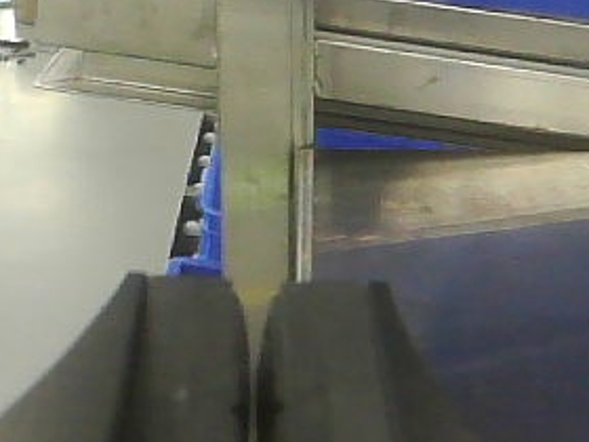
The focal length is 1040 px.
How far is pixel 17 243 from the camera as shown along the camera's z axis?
6.917 feet

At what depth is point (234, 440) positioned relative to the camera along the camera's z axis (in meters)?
0.092

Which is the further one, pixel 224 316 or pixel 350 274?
pixel 350 274

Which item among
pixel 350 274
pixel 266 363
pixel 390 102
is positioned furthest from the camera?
pixel 390 102

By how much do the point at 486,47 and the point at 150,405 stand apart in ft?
2.076

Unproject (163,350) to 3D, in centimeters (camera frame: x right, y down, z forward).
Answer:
(-1.3, 1.2, 10.3)

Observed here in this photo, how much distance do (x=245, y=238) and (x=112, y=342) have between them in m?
0.580

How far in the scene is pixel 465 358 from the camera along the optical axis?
16.98 inches

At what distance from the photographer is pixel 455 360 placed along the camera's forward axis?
429 mm

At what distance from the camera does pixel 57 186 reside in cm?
239.5

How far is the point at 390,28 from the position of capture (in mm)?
687

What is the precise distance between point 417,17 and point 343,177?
0.139 meters

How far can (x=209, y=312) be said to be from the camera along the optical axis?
11.0cm

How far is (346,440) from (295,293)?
0.93 inches

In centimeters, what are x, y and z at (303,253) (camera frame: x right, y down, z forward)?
(0.4, 1.6, 51.5)

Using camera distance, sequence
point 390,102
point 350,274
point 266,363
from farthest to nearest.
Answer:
1. point 390,102
2. point 350,274
3. point 266,363

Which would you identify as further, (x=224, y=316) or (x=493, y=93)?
(x=493, y=93)

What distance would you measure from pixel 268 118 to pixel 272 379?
56.5cm

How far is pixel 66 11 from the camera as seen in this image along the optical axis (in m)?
0.673

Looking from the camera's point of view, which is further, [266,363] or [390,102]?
[390,102]

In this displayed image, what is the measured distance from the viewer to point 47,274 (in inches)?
77.96

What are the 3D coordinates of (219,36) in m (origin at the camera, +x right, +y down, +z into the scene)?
(-0.046, -0.113, 0.638)

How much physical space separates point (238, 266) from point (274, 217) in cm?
3.9
